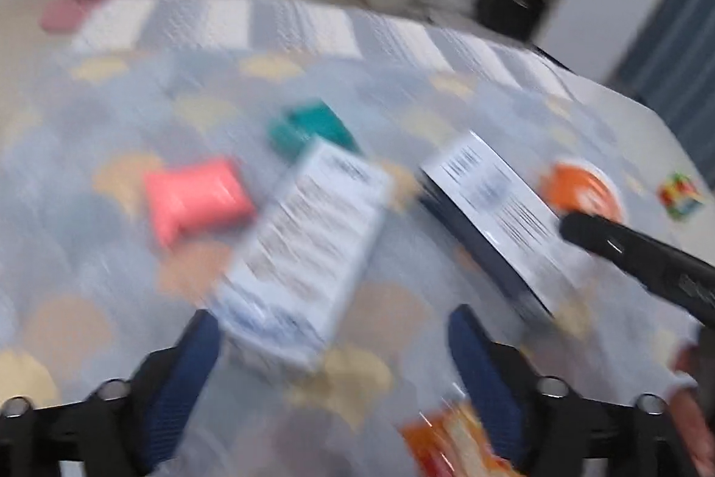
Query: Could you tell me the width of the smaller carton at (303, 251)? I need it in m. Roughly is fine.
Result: About 0.05 m, judging by the image.
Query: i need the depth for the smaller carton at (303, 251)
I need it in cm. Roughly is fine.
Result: Around 17 cm.
